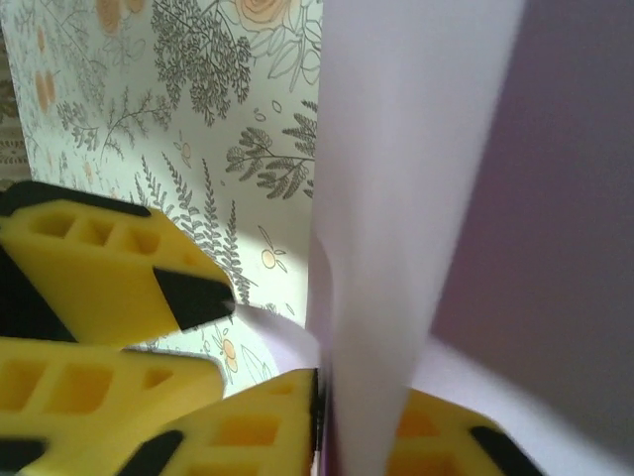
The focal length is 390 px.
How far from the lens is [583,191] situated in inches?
2.94

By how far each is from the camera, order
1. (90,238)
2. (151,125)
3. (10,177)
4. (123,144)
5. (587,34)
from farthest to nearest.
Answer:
(10,177), (123,144), (151,125), (90,238), (587,34)

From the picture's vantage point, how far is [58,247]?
104 millimetres

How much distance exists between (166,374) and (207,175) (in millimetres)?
109

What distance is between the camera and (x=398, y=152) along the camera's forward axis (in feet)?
0.34

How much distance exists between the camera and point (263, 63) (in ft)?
0.44

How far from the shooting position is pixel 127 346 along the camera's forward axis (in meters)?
0.13

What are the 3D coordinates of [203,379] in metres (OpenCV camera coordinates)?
(-0.027, 0.033, 0.090)

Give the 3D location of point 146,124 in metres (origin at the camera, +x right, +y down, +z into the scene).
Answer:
(-0.097, -0.063, 0.214)

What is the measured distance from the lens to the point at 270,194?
14.6 centimetres

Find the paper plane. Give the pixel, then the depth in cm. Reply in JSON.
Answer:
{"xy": [381, 198], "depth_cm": 10.9}

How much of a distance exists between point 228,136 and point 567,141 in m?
0.12

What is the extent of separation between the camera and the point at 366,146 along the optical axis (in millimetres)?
110

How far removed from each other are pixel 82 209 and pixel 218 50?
81mm

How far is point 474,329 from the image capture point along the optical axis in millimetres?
97

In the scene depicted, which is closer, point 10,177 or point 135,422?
point 135,422

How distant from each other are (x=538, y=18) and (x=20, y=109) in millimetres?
578
